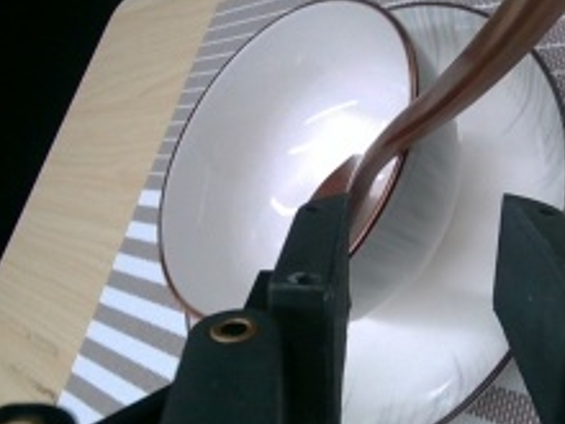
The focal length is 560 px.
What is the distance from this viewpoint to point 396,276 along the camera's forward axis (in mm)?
162

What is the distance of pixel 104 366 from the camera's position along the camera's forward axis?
0.357 m

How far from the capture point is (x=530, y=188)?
0.185 metres

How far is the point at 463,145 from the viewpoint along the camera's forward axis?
213 mm

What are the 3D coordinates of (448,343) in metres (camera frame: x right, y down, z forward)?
(0.057, 0.045, 0.188)

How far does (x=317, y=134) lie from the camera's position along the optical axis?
0.746 ft

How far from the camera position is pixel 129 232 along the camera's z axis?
0.392 metres

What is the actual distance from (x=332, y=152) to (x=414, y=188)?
0.081 m

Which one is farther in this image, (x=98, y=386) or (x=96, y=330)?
(x=96, y=330)

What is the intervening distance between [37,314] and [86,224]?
0.246 feet

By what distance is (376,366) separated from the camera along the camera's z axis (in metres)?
0.206

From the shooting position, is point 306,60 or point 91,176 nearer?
point 306,60

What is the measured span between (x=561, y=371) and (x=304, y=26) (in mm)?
164

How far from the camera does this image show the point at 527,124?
0.190m

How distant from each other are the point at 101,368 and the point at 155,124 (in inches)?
6.78

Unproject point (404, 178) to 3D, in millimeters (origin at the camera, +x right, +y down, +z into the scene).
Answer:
(32, -9, 143)

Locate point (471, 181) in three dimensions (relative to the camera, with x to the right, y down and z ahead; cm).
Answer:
(7.2, -1.2, 20.5)

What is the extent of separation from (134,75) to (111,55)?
0.238ft

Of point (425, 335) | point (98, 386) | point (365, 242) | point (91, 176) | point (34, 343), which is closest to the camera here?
point (365, 242)

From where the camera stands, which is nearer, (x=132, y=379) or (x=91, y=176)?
(x=132, y=379)

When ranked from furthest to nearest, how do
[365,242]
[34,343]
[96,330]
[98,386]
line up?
[34,343]
[96,330]
[98,386]
[365,242]

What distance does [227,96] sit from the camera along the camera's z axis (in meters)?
0.225

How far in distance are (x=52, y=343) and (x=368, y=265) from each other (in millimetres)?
327
